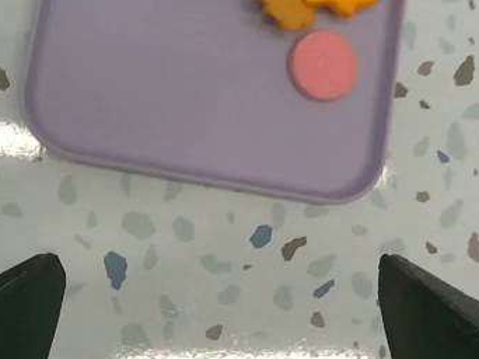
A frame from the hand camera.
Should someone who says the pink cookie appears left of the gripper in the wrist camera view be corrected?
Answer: Yes
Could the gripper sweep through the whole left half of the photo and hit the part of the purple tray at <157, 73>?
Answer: Yes
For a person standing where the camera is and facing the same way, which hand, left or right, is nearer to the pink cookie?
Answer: Right
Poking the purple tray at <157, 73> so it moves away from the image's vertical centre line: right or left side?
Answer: Right
